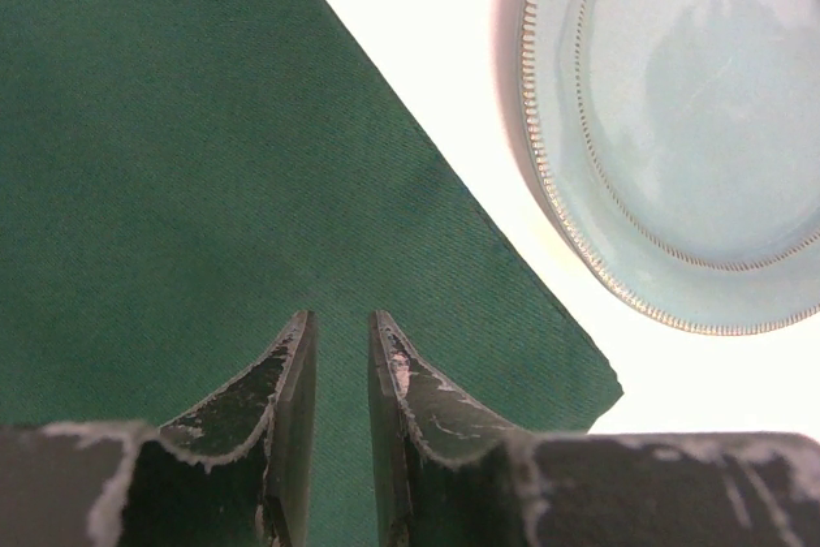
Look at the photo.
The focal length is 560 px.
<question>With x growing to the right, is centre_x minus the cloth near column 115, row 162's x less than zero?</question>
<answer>No.</answer>
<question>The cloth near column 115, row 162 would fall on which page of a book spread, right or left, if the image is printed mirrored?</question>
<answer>Right.</answer>
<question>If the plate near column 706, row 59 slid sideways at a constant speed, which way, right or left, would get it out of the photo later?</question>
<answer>Left.</answer>
